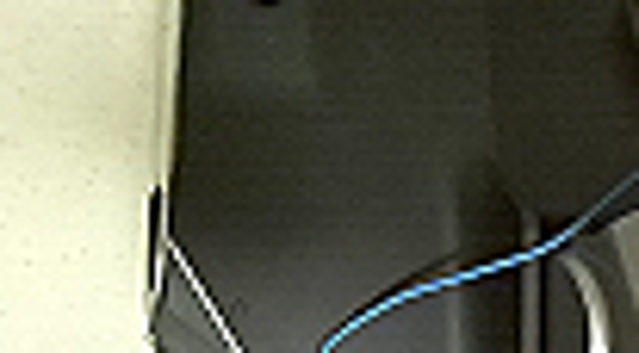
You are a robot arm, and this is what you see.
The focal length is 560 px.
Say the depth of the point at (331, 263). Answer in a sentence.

That's 364 mm.

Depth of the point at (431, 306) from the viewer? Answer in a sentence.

The point at (431, 306) sits about 361 mm away.

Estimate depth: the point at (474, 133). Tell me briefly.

About 399 mm from the camera.

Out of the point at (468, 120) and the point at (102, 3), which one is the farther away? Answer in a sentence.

The point at (102, 3) is further.

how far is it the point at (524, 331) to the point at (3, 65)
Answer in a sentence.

They're about 611 mm apart.

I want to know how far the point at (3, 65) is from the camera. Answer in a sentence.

It's roughly 661 mm from the lens.

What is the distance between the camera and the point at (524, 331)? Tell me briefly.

About 336 mm from the camera.

